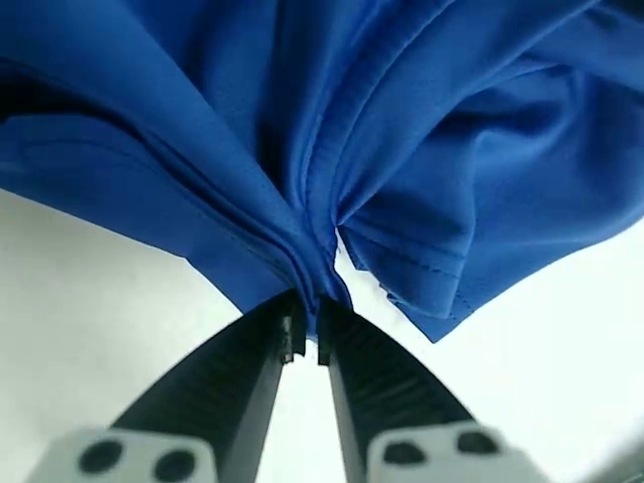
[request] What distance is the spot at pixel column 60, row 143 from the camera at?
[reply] 13.6 cm
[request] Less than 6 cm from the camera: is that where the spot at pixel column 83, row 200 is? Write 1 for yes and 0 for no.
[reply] 0
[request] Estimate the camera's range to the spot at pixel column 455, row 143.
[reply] 12.9 cm
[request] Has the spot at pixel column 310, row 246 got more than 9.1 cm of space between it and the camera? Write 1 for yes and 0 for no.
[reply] 1
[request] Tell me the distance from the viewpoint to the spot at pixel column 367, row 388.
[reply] 9.2 cm
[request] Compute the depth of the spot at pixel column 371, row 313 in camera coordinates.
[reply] 16.9 cm
